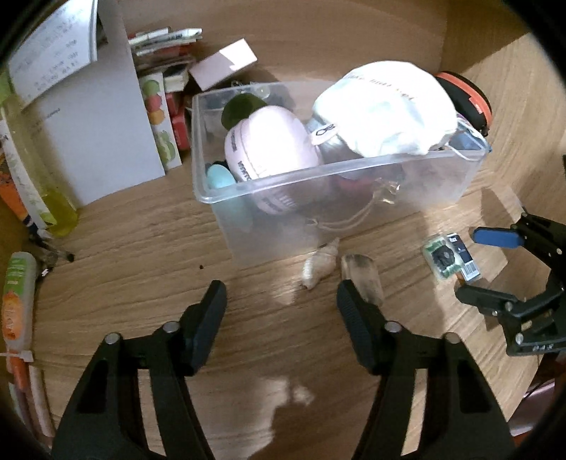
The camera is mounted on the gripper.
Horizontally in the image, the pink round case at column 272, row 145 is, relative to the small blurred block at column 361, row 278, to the left.
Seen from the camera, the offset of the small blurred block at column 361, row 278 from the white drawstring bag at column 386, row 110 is 1.3 centimeters to the left, 10.3 centimeters down and 2.3 centimeters forward.
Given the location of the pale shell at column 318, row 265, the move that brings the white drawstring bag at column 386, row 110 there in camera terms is 4.0 centimeters to the left, 9.5 centimeters down and 2.9 centimeters forward.
